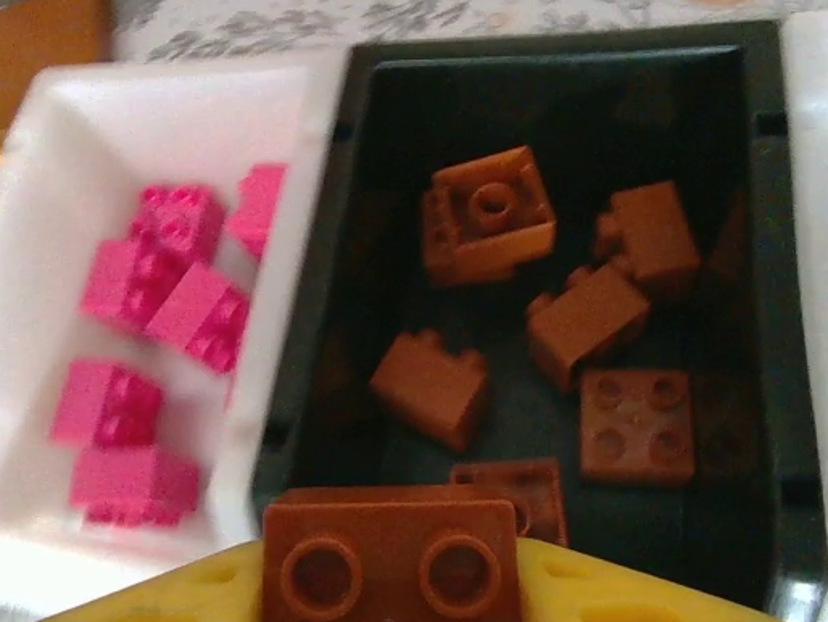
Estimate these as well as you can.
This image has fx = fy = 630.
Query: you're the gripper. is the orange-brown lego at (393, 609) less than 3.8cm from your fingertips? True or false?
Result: true
